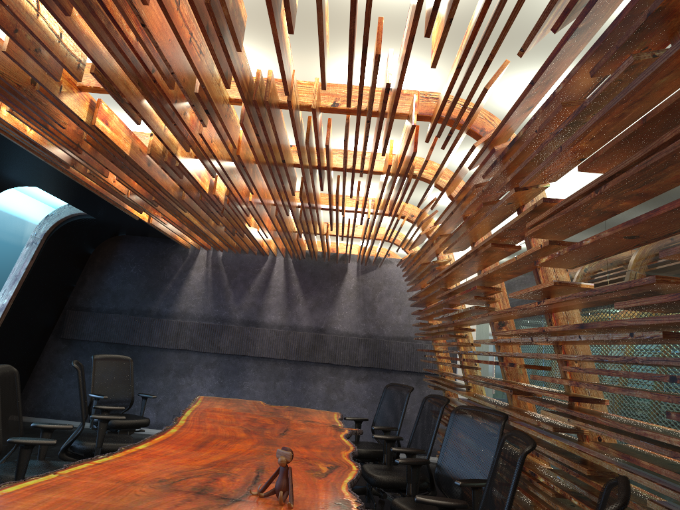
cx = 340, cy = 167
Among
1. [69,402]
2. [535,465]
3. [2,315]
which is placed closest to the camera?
[535,465]

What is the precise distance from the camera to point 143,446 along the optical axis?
12.7 feet

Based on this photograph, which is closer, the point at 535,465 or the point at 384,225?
the point at 535,465

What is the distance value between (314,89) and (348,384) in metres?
7.03

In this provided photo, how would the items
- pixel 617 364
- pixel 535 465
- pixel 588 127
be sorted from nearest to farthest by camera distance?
pixel 588 127 < pixel 535 465 < pixel 617 364

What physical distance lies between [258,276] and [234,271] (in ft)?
1.37

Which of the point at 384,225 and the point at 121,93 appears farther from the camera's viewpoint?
the point at 384,225

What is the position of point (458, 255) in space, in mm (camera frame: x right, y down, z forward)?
(2052, 1518, 10080)

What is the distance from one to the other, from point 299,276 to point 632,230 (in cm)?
802

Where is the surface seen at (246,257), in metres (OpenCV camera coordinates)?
(-1.60, 1.53, 9.92)

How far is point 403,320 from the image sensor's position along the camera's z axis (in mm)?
9620

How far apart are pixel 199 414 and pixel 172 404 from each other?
3.98 metres

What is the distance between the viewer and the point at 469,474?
4.13 meters

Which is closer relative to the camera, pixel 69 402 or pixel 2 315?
pixel 2 315

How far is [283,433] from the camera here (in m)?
5.00

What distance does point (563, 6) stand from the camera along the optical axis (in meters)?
2.36

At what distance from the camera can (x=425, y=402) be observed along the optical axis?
546 centimetres

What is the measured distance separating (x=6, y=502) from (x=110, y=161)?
3.01 meters

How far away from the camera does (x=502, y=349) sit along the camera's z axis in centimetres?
476

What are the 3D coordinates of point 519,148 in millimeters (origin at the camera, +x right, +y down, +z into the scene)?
(952, -102, 3085)

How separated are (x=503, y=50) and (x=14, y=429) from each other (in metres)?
4.33

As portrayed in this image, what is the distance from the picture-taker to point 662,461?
2337 millimetres

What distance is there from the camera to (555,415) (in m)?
3.19
